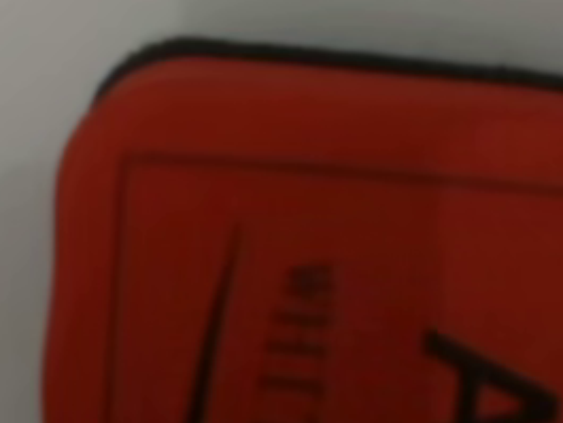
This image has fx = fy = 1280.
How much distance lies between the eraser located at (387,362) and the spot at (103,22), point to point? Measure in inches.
1.7 in
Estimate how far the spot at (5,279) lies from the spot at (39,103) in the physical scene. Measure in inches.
0.7 in
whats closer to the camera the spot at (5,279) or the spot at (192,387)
The spot at (192,387)
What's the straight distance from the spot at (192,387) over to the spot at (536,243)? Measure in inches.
1.2 in
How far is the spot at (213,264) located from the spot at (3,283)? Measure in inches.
1.4 in
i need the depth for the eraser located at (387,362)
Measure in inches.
4.2 in
